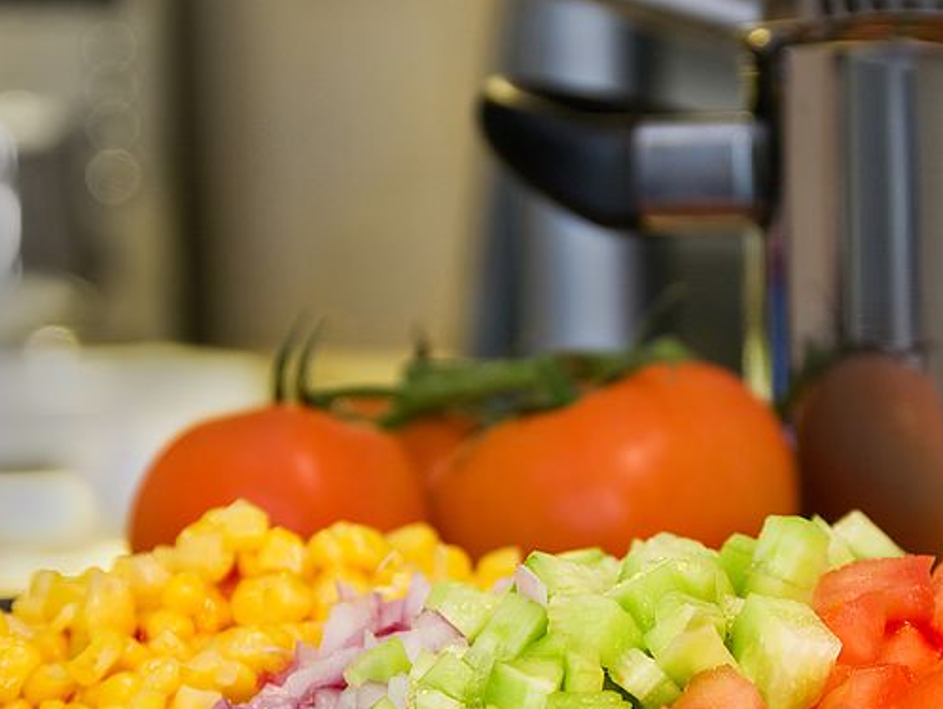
hey which is further back, the diced green cucumber at 782,653 or the pot handle at 631,160 The pot handle.
Along the viewing direction, how far away is the whole red tomato at 623,467? 0.692m.
How much is the distance from the diced green cucumber at 782,653 to the whole red tomato at 623,467? 0.139m.
Now find how far the pot handle at 631,160 is from point 213,455. 0.108m.
distance camera point 152,581 0.608m.
Is it point 213,455 or point 686,569 that's closer to the camera? Point 686,569.
